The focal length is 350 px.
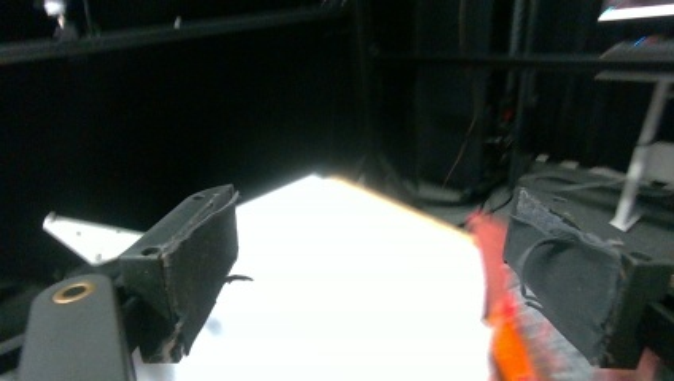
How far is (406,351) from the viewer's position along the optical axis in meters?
0.387

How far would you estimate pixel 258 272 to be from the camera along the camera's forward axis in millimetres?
540

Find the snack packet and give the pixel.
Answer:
[499,316]

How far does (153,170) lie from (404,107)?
1.062 m

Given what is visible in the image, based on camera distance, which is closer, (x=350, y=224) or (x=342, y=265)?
(x=342, y=265)

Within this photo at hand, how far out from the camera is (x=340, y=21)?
1506 mm

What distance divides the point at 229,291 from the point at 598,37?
202.2cm

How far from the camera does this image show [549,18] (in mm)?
1749

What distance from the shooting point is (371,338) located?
1.339 ft

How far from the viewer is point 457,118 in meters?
1.557

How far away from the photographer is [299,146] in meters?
1.580

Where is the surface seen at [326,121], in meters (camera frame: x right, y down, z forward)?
(-0.046, -0.326, 1.645)

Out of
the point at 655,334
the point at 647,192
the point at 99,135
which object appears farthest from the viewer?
the point at 647,192

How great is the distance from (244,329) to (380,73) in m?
1.393

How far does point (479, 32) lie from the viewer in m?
1.427

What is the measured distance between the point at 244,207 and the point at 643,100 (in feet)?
6.430

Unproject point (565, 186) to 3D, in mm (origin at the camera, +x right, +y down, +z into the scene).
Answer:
(1203, -18, 1805)

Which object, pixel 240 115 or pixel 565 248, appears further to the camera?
pixel 240 115
